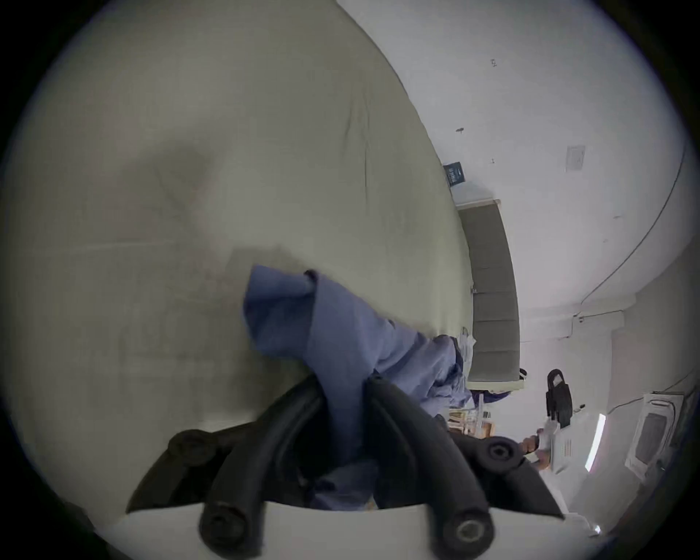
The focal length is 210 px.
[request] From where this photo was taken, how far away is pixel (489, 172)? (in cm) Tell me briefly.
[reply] The depth is 100 cm.
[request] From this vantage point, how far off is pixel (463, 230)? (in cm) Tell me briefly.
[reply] Roughly 120 cm from the viewpoint.
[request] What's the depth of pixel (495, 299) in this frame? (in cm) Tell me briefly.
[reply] About 96 cm.
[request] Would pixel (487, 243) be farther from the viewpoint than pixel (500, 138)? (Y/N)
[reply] Y
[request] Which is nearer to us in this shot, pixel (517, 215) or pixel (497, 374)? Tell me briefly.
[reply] That's pixel (497, 374).
